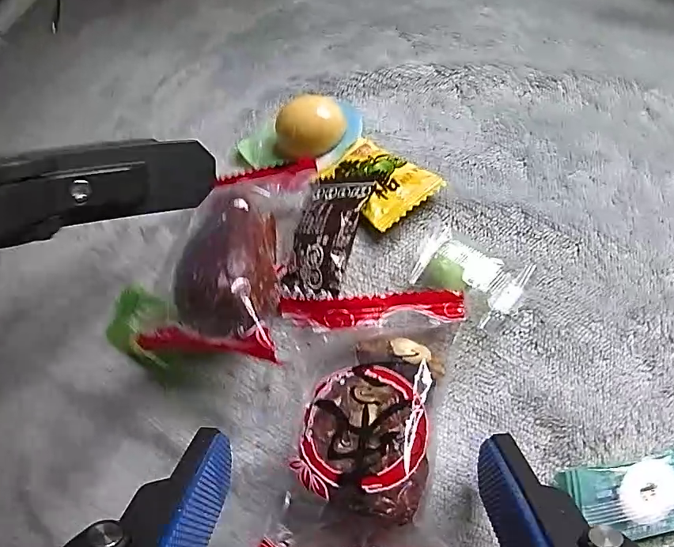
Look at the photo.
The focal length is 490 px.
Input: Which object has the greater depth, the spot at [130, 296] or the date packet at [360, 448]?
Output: spot at [130, 296]
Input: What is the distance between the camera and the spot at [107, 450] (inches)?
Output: 6.5
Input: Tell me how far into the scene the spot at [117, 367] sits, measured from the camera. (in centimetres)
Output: 18.0
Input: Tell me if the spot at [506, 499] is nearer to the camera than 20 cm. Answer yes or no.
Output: yes
